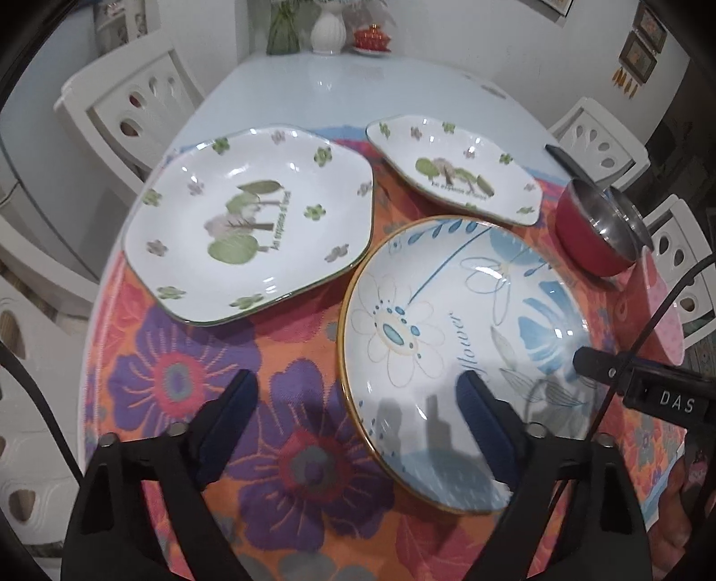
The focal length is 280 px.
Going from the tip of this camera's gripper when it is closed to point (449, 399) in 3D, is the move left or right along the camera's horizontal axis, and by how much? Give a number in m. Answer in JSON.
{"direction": "right", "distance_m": 0.057}

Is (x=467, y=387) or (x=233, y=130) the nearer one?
(x=467, y=387)

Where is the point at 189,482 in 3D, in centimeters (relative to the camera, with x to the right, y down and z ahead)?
(-4.2, 4.7, 4.9)

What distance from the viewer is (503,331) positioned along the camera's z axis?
0.18 m

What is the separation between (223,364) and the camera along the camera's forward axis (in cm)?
14.8

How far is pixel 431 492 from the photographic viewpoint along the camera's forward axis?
0.11 m

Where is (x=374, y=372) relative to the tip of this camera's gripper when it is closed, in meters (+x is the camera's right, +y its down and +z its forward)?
(0.011, 0.006, 0.017)

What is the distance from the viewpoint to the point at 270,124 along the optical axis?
0.28 metres

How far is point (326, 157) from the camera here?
0.693ft

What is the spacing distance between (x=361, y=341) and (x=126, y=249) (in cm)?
16.9

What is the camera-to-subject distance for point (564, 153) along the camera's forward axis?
0.40m

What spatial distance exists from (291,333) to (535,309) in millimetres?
187

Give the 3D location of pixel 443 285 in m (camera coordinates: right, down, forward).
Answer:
(0.062, -0.009, 0.186)

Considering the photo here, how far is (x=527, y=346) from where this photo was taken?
17.4cm

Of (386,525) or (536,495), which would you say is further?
(386,525)

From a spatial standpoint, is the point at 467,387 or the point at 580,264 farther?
the point at 580,264

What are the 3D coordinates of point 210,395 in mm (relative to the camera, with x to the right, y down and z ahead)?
(-85, 57, 139)

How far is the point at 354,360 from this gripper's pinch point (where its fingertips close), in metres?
0.008

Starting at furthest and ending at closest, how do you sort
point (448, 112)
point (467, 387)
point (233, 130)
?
point (448, 112) → point (233, 130) → point (467, 387)

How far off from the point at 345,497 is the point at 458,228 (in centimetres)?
19.3

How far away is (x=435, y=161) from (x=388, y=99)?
0.20m

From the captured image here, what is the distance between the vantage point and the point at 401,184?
0.773 ft

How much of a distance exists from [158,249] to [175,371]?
0.293 ft

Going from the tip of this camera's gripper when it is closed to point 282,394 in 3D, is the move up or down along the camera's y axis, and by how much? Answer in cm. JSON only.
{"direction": "down", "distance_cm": 2.0}

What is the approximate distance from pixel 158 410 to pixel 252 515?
3.28 inches

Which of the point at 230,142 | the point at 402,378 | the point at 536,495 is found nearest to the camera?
the point at 536,495

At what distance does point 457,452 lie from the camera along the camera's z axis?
134 millimetres
